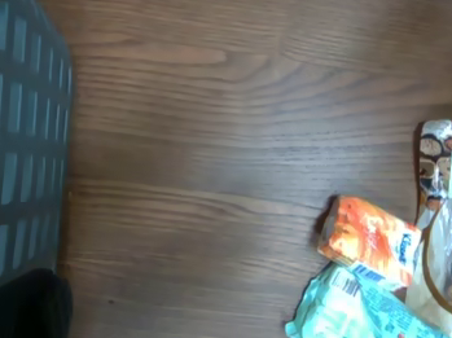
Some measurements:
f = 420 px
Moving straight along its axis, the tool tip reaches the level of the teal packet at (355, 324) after 17 cm.
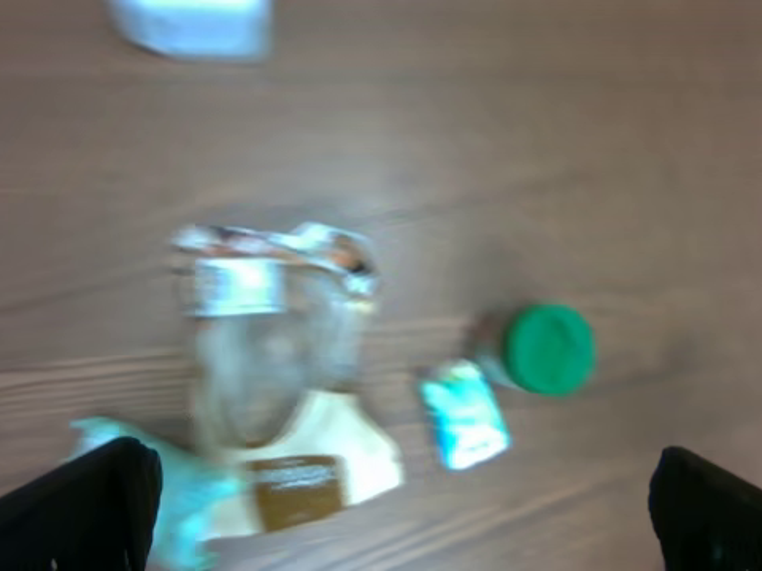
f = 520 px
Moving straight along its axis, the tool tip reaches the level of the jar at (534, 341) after 24 cm.
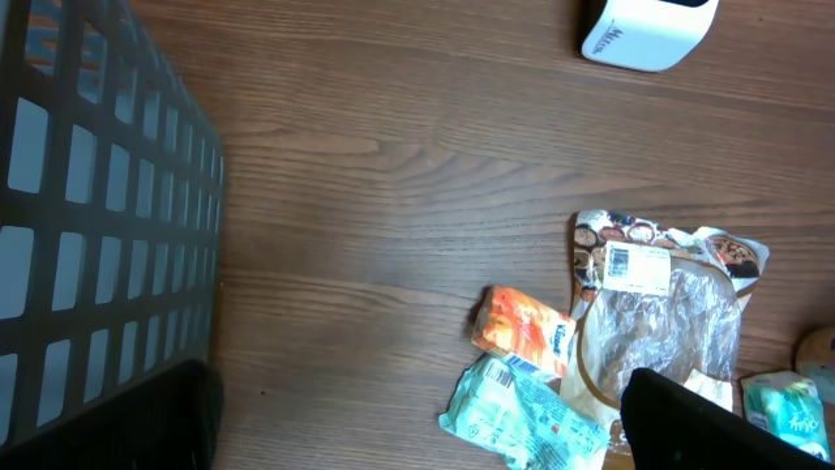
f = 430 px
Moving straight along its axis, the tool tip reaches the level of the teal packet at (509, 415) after 17 cm.
